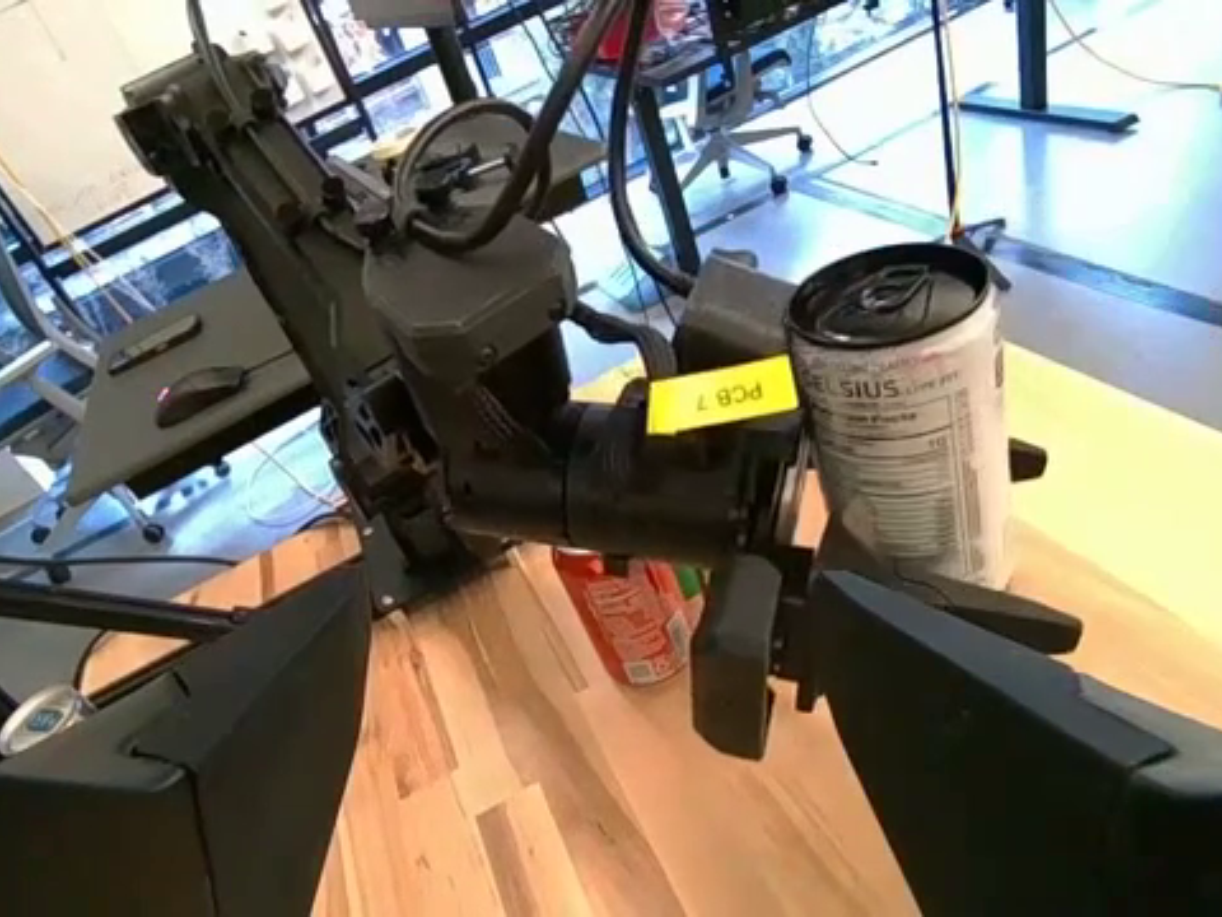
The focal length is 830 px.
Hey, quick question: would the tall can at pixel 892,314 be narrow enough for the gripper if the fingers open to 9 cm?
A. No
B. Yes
B
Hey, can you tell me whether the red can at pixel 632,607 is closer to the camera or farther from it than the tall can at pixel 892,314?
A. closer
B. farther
B
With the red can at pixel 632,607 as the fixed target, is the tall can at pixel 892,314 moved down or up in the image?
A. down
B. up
A
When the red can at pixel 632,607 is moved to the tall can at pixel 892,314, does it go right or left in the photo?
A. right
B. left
A
